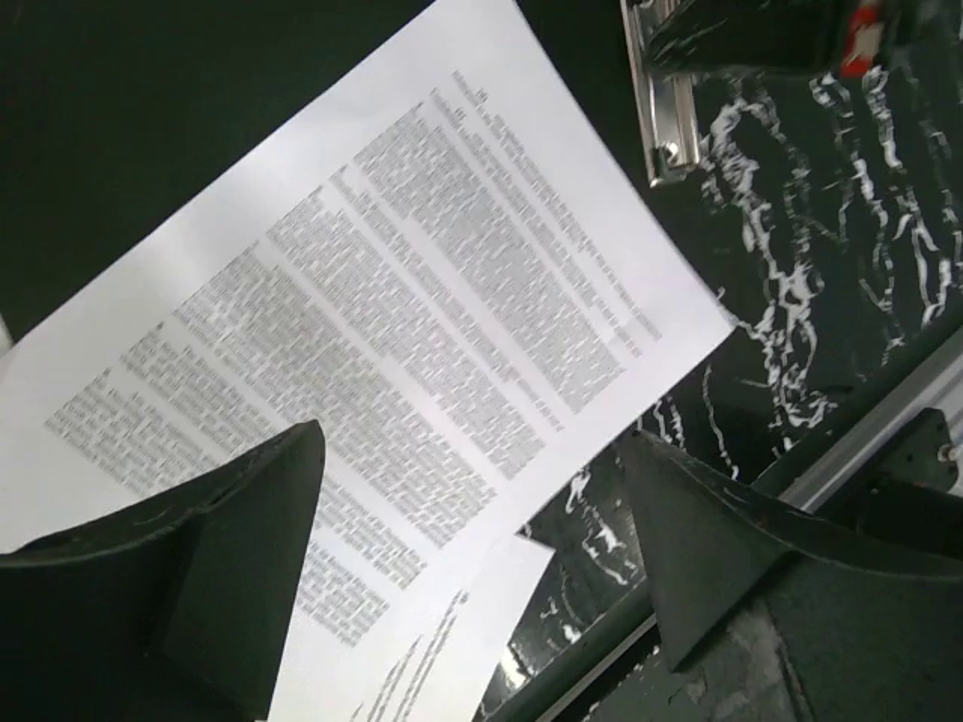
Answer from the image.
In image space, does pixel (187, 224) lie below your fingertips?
No.
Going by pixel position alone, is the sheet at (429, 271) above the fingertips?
Yes.
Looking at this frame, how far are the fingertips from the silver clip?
240 millimeters.
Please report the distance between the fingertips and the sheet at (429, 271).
138 millimeters.
